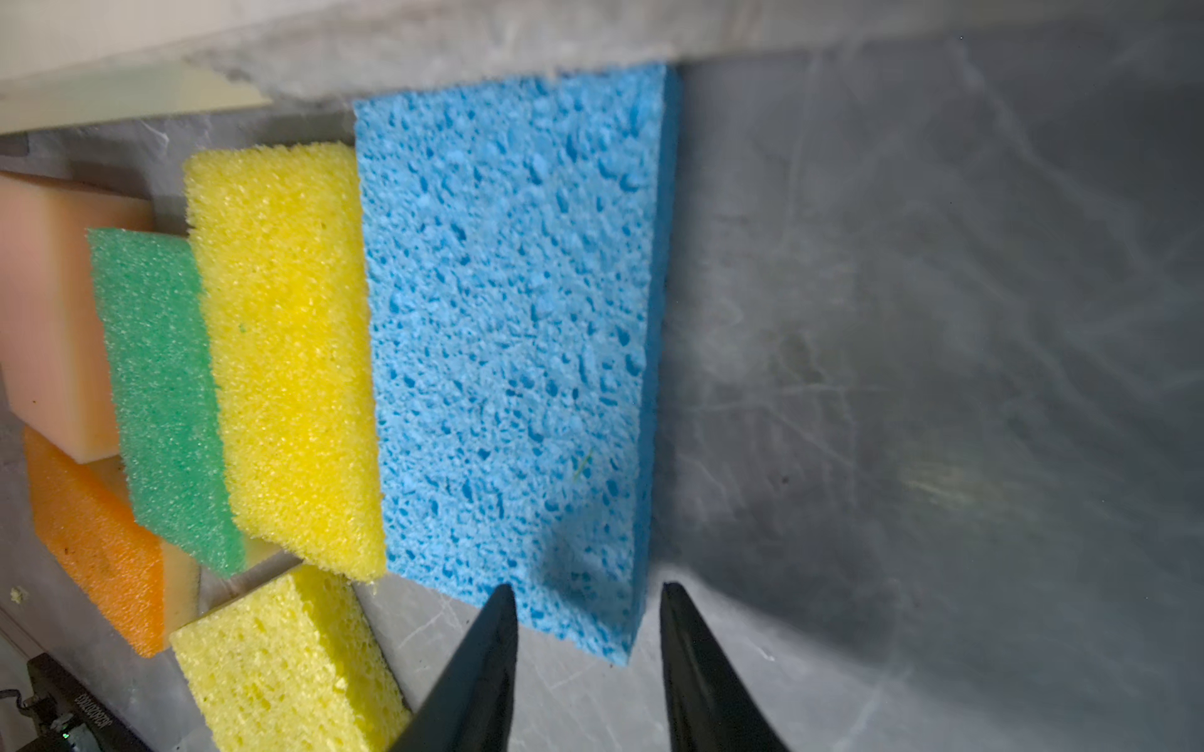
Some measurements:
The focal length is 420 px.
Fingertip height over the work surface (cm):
2.1
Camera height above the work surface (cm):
9.7
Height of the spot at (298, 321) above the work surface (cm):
2.0
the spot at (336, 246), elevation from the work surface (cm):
1.9
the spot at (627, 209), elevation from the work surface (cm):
1.6
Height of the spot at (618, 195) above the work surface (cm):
1.6
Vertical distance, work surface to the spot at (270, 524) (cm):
2.0
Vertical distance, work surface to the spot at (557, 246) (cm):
1.6
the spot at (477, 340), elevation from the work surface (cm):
1.6
